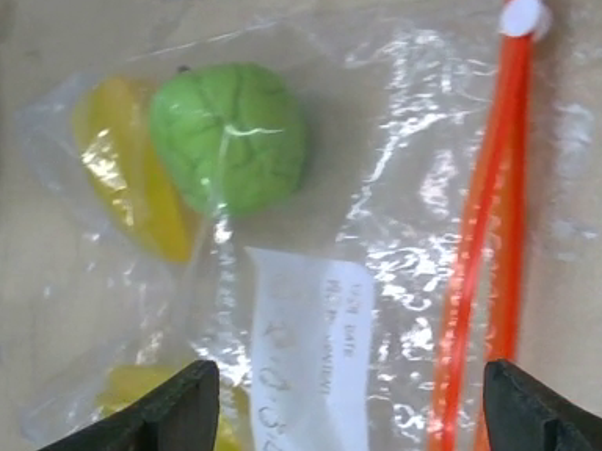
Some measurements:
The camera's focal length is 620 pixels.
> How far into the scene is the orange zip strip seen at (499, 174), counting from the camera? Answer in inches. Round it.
approximately 9 inches
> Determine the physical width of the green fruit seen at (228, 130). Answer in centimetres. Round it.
approximately 6 centimetres
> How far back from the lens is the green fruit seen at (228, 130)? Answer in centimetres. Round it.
approximately 25 centimetres
